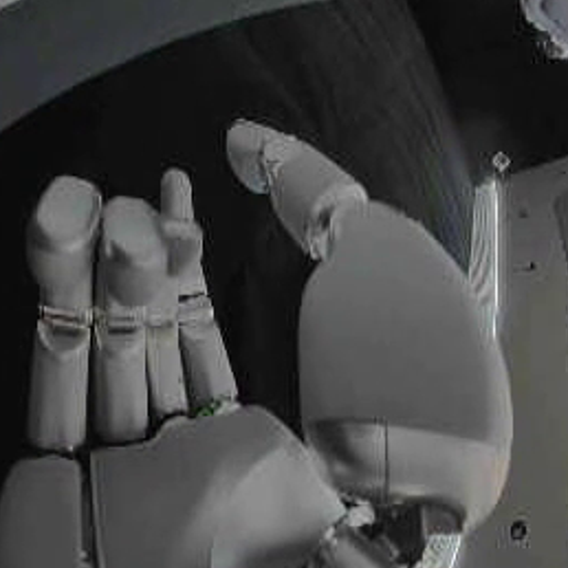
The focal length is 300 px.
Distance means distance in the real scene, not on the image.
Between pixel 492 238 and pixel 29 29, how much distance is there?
3.260m

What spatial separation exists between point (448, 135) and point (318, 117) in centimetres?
177.0

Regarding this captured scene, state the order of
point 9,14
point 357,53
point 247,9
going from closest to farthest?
point 9,14 → point 247,9 → point 357,53

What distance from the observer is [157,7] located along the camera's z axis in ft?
0.670

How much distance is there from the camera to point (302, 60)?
967 millimetres

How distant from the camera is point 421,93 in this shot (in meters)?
1.790

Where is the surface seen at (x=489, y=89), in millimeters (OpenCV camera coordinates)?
(1898, -1302, 2111)

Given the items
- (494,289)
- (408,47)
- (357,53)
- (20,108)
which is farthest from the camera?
(494,289)

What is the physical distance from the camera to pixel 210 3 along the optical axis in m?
0.261

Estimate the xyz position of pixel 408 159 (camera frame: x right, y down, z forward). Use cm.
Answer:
(72.7, -54.9, 158.5)

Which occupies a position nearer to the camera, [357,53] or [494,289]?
[357,53]

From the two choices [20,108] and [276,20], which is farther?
[276,20]

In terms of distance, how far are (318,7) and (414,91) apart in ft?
3.245

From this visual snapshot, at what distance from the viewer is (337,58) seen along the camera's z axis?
1.120m

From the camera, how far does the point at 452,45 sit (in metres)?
1.982

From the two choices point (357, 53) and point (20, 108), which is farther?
point (357, 53)

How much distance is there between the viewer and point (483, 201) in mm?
2671

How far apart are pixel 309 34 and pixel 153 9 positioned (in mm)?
1009

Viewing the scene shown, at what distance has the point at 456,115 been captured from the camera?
2.423 metres

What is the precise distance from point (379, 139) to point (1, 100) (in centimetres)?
146.3

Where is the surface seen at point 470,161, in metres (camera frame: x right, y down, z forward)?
(1.962, -0.942, 2.693)

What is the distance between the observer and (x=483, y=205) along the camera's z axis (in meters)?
2.663

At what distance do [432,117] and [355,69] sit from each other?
3.470 feet
